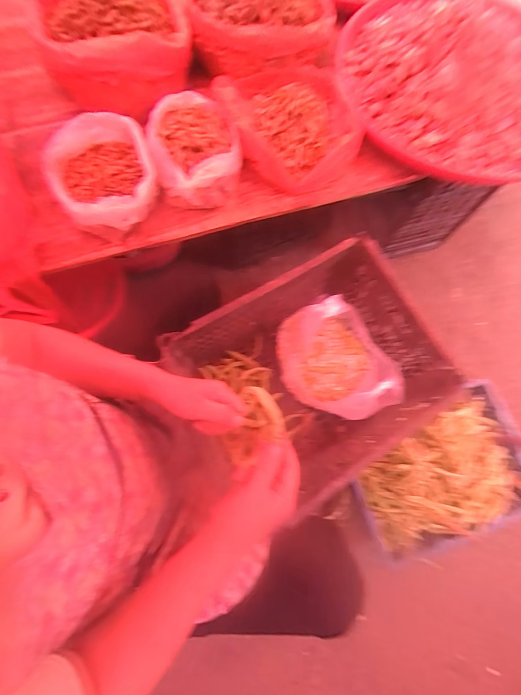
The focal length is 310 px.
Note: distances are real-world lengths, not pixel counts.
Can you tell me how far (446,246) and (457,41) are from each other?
656 mm

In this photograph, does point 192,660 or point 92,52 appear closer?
point 92,52

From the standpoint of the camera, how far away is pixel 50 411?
0.303 meters

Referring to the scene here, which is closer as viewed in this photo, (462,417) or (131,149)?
(131,149)

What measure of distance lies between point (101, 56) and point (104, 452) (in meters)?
0.761

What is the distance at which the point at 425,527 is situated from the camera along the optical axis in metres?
0.773

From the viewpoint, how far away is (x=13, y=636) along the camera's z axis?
0.183 meters

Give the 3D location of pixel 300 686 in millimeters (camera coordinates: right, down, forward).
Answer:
(100, 854, 775)

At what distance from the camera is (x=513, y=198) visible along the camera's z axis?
51.91 inches

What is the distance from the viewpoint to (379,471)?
80.5 cm

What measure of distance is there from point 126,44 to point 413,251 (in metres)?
1.029

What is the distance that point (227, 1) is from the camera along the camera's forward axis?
2.212 ft

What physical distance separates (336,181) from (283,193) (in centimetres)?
11.7

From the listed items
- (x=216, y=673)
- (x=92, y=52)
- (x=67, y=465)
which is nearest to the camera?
(x=67, y=465)

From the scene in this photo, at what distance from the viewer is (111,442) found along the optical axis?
36.5 cm

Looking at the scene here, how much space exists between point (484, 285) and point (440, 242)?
0.755 feet

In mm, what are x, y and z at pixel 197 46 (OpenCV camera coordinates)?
(-140, -670, 686)

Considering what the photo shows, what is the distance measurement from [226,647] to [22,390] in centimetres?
93.9

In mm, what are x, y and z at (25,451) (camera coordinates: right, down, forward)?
(-192, 85, 250)

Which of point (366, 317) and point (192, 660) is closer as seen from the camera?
point (366, 317)

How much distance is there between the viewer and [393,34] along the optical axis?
2.348 ft

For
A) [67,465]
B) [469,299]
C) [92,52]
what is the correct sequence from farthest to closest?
1. [469,299]
2. [92,52]
3. [67,465]

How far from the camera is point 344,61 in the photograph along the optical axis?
0.741 m
